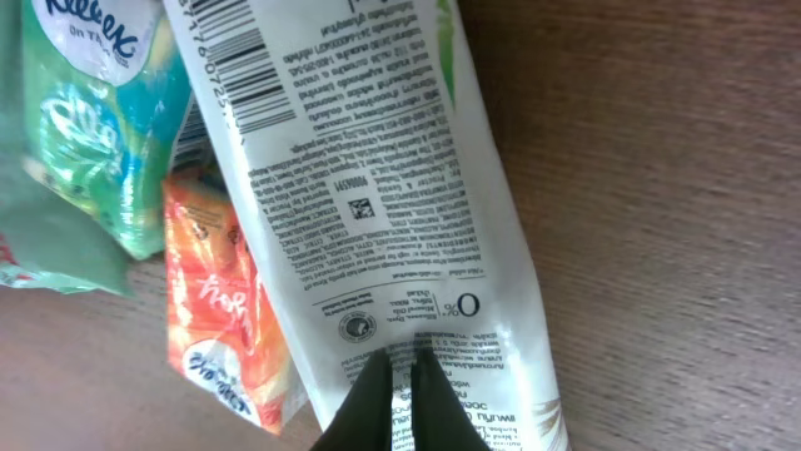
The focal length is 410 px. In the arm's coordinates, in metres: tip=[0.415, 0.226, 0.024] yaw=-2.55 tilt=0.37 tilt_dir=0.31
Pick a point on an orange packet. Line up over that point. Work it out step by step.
Orange packet: at (229, 352)
Where the gripper would land: (396, 373)
Gap right in the picture ~ -0.052 m
Gap up in the picture ~ -0.009 m (as if seen from straight overhead; perspective puts the point's pixel above the landing spot)
Picture right, in the arm's axes = (cos(yaw), sin(yaw)) = (cos(-2.55), sin(-2.55)) = (-0.830, -0.558)
Picture up, in the arm's axes = (-sin(yaw), cos(yaw)) = (0.558, -0.830)
Move = gap right * picture right + gap up * picture up = -0.052 * (-0.830, -0.558) + (-0.009) * (0.558, -0.830) = (0.038, 0.036) m
Goal = tip + move = (0.415, 0.226) + (0.038, 0.036) = (0.453, 0.262) m
Length of the move = sqrt(0.038**2 + 0.036**2) = 0.052 m
Lined up to begin with (within 0.02 m)? 0.052 >= 0.02, so no
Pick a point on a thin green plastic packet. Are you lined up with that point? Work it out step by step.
Thin green plastic packet: at (63, 256)
Where the gripper would land: (396, 373)
Gap right in the picture ~ -0.128 m
Gap up in the picture ~ 0.007 m
Picture right, in the arm's axes = (cos(yaw), sin(yaw)) = (cos(-2.55), sin(-2.55)) = (-0.830, -0.558)
Picture up, in the arm's axes = (-sin(yaw), cos(yaw)) = (0.558, -0.830)
Move = gap right * picture right + gap up * picture up = -0.128 * (-0.830, -0.558) + 0.007 * (0.558, -0.830) = (0.110, 0.066) m
Goal = tip + move = (0.415, 0.226) + (0.110, 0.066) = (0.525, 0.292) m
Length of the move = sqrt(0.110**2 + 0.066**2) = 0.128 m
Lined up (within 0.02 m)? 0.128 >= 0.02, so no
